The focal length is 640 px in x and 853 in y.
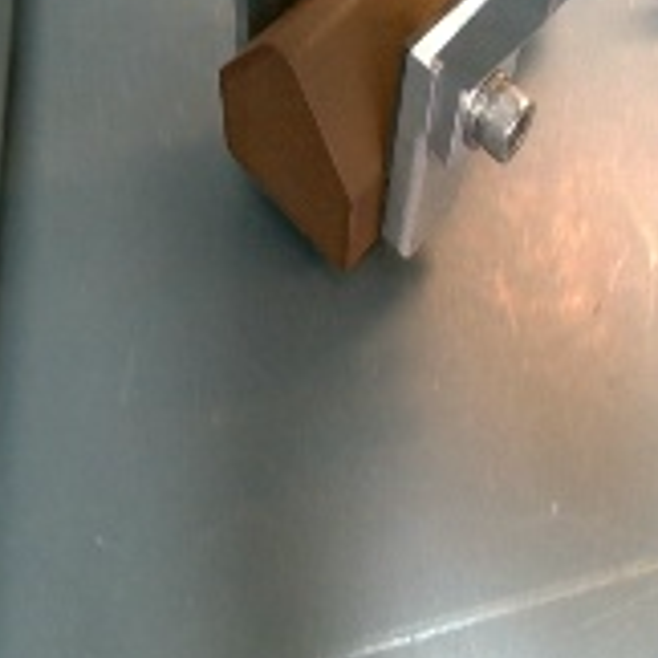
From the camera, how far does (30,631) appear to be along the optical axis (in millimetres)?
116

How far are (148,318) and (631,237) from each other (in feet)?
0.382

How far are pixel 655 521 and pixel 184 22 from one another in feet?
0.488

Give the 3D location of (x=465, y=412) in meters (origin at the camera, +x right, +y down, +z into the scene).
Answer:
(0.029, 0.013, 0.138)

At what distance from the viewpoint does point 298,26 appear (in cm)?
12.3

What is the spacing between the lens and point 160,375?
0.446 ft

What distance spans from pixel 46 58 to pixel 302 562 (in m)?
0.122

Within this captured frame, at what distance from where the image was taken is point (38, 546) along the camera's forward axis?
12.2 centimetres

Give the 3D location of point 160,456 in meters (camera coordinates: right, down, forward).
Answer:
(-0.034, 0.019, 0.130)

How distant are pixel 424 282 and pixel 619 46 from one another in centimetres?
8.8

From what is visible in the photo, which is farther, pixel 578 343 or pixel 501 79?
pixel 578 343

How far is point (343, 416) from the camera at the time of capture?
0.445 feet

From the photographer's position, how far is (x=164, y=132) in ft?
0.526

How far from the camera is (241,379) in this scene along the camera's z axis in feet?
0.449

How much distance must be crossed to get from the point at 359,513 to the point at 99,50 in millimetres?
117

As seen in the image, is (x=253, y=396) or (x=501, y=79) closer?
(x=501, y=79)

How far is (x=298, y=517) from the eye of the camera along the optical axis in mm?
127

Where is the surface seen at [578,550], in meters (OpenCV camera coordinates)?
(0.049, 0.032, 0.129)

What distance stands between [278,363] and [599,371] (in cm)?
7.1

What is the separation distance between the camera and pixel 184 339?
0.139m
